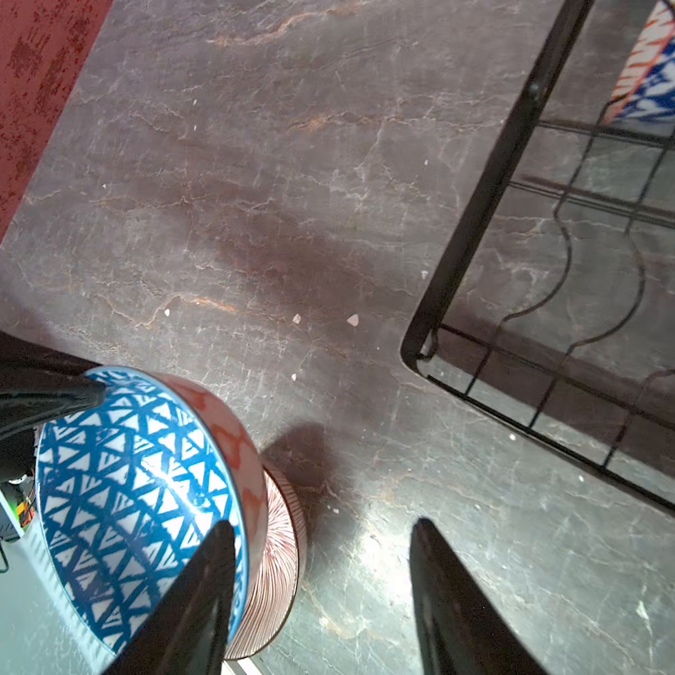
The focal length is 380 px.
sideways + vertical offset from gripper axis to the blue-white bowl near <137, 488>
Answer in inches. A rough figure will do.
left: 4 in / down: 3 in

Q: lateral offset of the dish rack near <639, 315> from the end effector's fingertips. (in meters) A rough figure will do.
right: 0.18 m

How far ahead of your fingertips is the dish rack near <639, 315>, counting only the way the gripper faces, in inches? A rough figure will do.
around 5 in

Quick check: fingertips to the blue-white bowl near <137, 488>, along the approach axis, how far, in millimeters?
around 83 mm

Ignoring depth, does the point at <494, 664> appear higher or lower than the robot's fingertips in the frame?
lower

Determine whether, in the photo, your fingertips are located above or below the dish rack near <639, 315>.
below

